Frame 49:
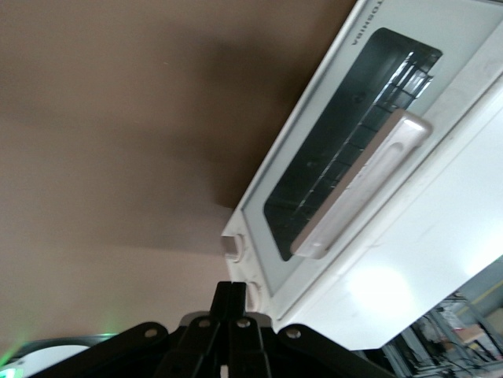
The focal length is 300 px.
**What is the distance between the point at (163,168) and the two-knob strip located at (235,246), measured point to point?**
13.2 cm.

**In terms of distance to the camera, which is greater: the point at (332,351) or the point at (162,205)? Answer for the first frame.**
The point at (162,205).

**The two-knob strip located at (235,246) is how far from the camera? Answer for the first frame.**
38.6 cm.

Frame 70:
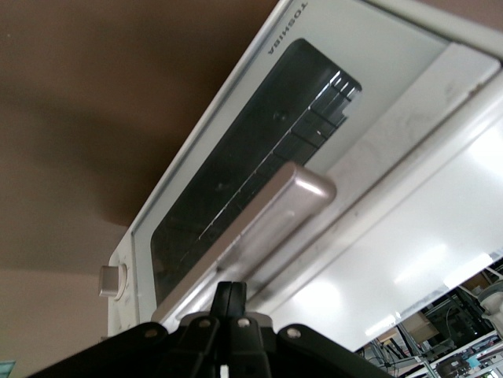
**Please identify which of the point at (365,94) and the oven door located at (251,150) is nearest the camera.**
The point at (365,94).

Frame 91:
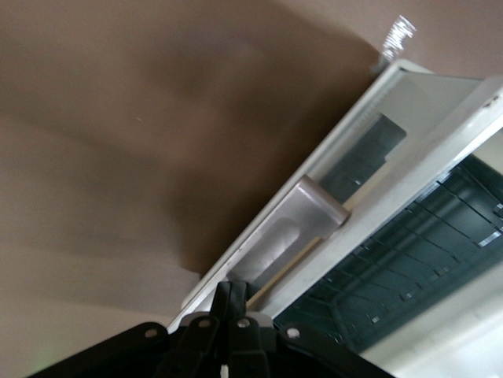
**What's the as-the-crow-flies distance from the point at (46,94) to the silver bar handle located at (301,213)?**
20.6 cm.

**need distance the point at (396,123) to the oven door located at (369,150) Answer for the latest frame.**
3.6 cm.

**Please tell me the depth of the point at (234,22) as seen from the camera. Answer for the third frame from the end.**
29.2 cm.

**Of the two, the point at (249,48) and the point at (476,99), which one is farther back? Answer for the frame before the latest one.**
The point at (249,48).

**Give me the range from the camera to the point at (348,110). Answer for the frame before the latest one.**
15.1 cm.

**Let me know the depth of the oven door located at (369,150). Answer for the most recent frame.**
26.1 cm.

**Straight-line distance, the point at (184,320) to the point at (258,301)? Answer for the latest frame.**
7.8 cm.

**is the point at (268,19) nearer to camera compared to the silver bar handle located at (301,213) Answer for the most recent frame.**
No.

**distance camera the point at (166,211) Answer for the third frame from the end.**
42.1 cm.

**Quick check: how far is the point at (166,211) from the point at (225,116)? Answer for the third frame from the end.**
16.1 cm.

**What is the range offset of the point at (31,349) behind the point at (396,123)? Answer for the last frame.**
19.0 cm.

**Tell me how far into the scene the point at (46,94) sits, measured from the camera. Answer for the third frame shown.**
22.2 cm.

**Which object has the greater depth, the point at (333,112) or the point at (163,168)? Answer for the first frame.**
The point at (163,168).

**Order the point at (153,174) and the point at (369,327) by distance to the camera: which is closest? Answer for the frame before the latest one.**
The point at (369,327).

